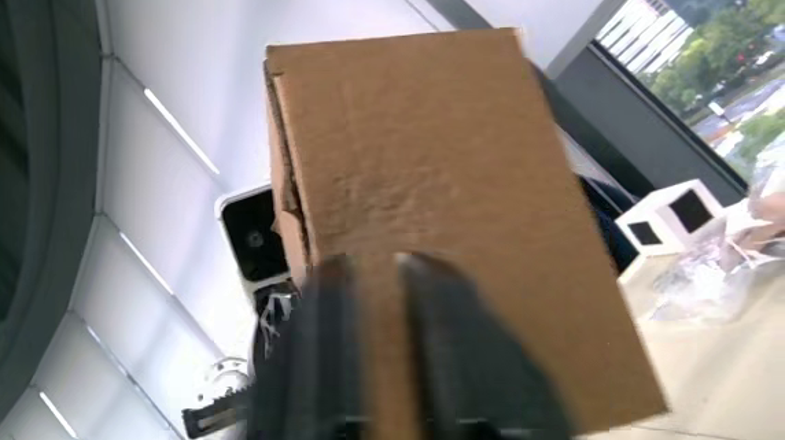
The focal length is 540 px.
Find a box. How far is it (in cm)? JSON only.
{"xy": [673, 215], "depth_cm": 63.7}
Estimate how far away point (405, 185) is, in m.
0.116
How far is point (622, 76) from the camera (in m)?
0.943
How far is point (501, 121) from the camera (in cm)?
12.5
